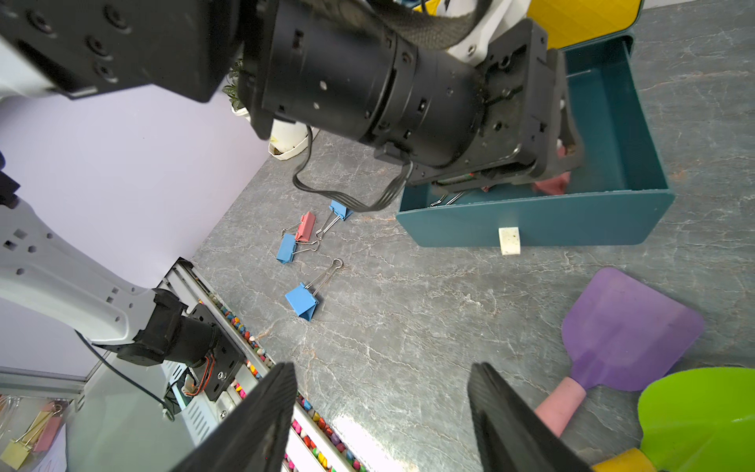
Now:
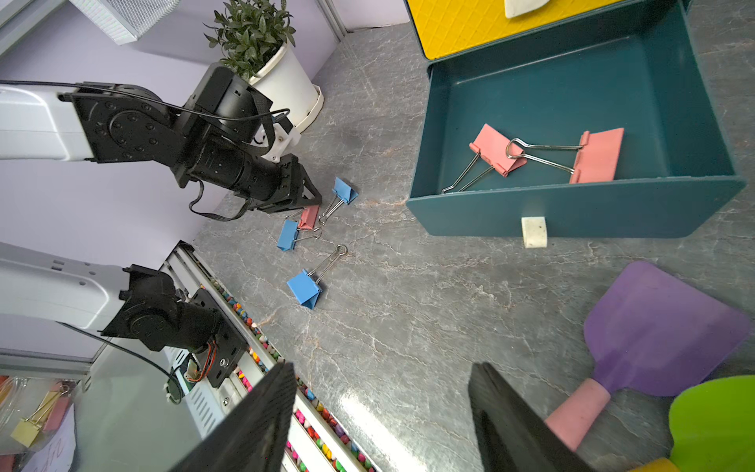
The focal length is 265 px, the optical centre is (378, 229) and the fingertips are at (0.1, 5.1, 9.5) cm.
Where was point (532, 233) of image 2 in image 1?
[507, 241]
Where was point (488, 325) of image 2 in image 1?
[475, 331]
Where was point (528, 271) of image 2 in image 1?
[511, 279]
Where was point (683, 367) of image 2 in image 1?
[649, 363]
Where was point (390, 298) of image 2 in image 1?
[384, 308]
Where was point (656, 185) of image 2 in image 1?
[605, 198]
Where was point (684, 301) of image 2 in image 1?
[648, 303]
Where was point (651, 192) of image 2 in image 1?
[602, 204]
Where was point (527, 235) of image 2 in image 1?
[503, 243]
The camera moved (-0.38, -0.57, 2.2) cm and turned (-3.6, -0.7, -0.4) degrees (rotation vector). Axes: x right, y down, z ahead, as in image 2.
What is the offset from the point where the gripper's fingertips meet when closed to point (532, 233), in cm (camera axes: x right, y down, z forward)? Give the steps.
Match in image 1: (507, 241)
Lens distortion: small
Without the rotation = (507, 241) rotated by (3.6, 0.7, 0.4) degrees = (511, 225)
Parallax in x = 511 - 532 = -21 px
Pixels from centre = 511 - 378 = 133 px
Depth = (focal length * move right - pixels from centre * move ahead) / parallax = (265 * (-0.38) - 133 * 2.2) / (-21) = (-100.7 - 292.6) / (-21) = -393.3 / (-21) = 18.7 cm
Right of the camera = (x - centre x) * depth / focal length = (532 - 378) * 18.7 / 265 = 10.9 cm
Down from the camera = (y - centre y) * depth / focal length = (233 - 229) * 18.7 / 265 = 0.3 cm
From the fingertips = (right, down, depth) - fingertips = (10.9, 0.3, 18.7) - (0.1, 5.1, 9.5) = (10.8, -4.8, 9.2) cm
Would closing now pinch that exact spot? no
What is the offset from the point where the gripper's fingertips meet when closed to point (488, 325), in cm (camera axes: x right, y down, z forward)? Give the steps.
Match in image 1: (475, 331)
Lens distortion: small
Without the rotation = (475, 331) rotated by (3.6, 0.7, 0.4) degrees = (476, 313)
Parallax in x = 476 - 488 = -12 px
Pixels from centre = 476 - 378 = 98 px
Depth = (focal length * move right - pixels from centre * move ahead) / parallax = (265 * (-0.38) - 98 * 2.2) / (-12) = (-100.7 - 215.6) / (-12) = -316.3 / (-12) = 26.4 cm
Right of the camera: about 10.9 cm
Down from the camera: about 8.9 cm
From the fingertips = (right, down, depth) - fingertips = (10.9, 8.9, 26.4) - (0.1, 5.1, 9.5) = (10.8, 3.8, 16.9) cm
Would closing now pinch that exact spot? no
